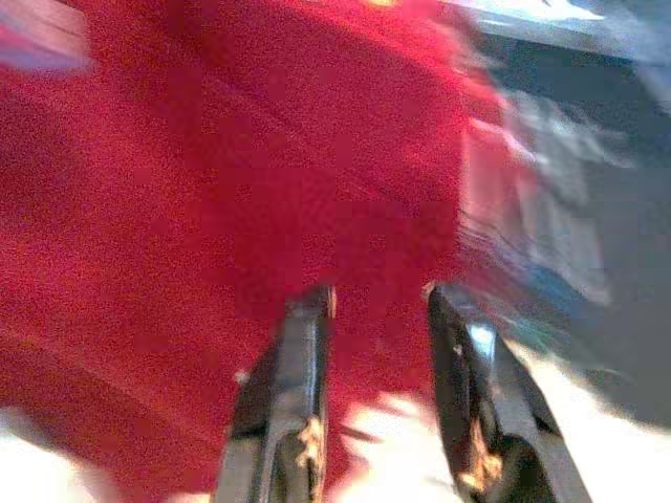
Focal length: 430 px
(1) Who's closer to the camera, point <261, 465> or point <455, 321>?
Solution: Point <261, 465>
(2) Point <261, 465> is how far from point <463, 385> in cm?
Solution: About 3.7 centimetres
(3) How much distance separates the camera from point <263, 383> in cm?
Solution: About 7.2 centimetres
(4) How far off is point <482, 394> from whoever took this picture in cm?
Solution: About 7.0 centimetres
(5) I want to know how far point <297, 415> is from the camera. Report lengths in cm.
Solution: About 6.7 centimetres
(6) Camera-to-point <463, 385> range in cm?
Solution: About 7.6 centimetres
